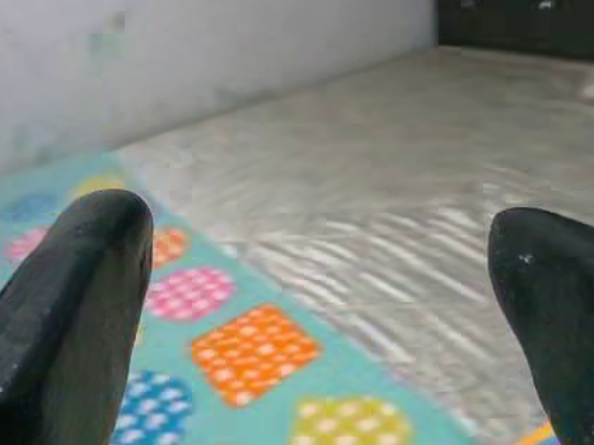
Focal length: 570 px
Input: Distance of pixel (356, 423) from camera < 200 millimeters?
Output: no
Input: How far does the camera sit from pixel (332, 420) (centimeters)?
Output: That's 57.0 centimeters.
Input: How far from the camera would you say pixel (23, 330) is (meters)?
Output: Roughly 0.062 meters from the viewpoint.
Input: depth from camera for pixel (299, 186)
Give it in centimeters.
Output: Close to 100.6 centimeters.
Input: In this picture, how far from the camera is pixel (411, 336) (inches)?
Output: 26.1 inches from the camera.
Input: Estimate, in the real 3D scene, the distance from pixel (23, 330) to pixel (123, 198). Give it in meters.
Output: roughly 0.036 meters
